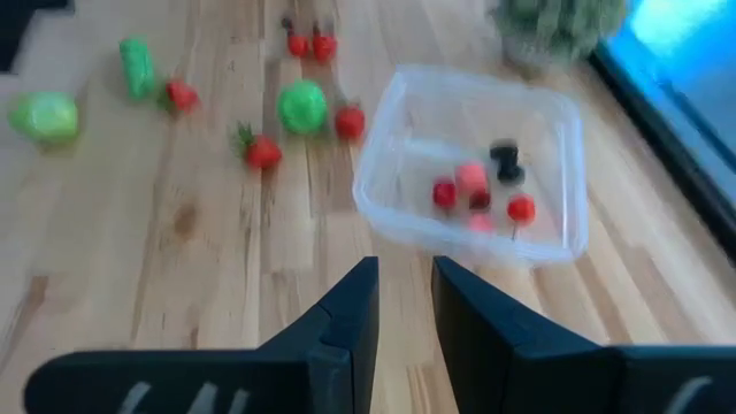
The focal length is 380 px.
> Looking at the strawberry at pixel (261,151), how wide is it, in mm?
29 millimetres
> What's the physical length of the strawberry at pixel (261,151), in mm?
45 millimetres
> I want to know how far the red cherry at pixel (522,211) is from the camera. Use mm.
330 millimetres
